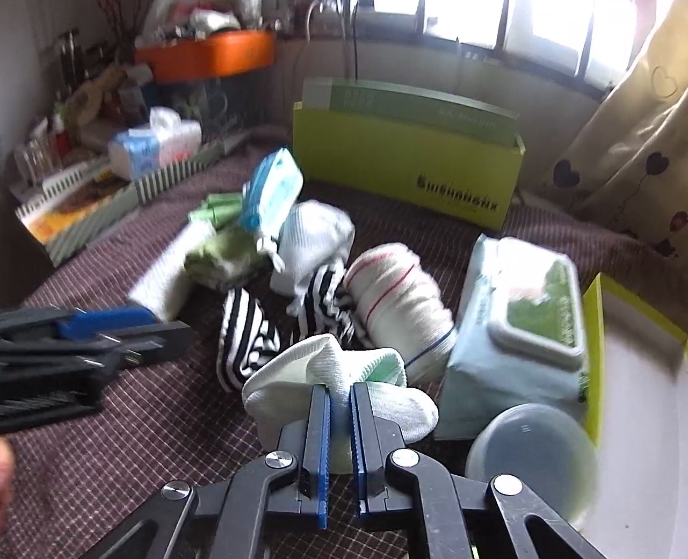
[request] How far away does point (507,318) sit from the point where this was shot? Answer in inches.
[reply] Somewhere near 6.5 in.
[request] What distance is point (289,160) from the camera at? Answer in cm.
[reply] 27.3 cm from the camera.
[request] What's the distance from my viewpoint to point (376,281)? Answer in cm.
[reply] Its depth is about 18.4 cm.
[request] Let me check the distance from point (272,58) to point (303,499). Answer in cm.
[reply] It's about 71.1 cm.
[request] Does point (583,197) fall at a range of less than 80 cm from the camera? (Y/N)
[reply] Y
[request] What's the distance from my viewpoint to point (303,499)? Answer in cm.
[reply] 6.5 cm from the camera.
